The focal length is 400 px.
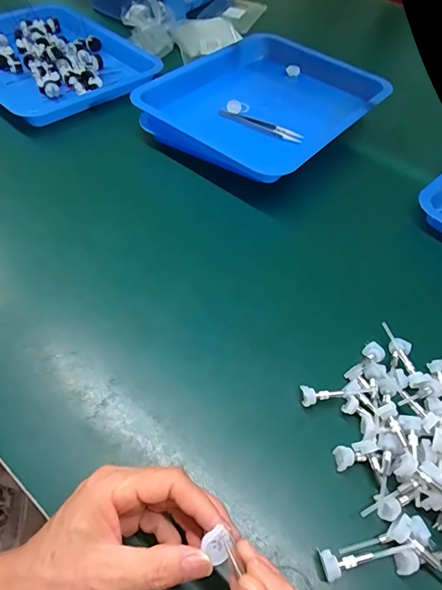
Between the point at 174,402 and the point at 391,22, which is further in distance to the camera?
the point at 391,22

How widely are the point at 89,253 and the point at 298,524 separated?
343 mm

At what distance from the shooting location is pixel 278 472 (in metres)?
0.326

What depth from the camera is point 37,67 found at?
0.647 metres

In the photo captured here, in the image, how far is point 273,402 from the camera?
0.360m

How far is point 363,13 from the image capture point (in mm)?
1112

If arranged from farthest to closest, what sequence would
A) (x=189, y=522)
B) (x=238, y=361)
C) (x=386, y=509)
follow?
(x=238, y=361) → (x=386, y=509) → (x=189, y=522)

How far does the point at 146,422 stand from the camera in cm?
34.4

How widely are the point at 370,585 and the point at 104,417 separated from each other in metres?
0.236

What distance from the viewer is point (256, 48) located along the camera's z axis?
67.7 cm

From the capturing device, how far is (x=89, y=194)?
0.516 m

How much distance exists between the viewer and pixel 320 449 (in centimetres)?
33.7

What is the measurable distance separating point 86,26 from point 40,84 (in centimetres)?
20.9

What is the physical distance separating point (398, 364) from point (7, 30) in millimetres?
840

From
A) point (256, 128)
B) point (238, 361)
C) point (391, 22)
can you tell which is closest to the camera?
point (238, 361)

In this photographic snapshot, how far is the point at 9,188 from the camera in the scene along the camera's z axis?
519mm

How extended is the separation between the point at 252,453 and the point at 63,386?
175mm

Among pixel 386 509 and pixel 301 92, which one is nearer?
pixel 386 509

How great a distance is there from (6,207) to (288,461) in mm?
435

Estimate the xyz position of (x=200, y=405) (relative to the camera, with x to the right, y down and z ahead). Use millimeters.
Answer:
(-18, 99, 357)

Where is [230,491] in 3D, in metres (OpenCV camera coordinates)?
(0.008, 0.155, 0.317)

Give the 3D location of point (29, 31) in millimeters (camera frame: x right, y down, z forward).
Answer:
(-340, -468, 712)

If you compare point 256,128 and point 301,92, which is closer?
point 256,128
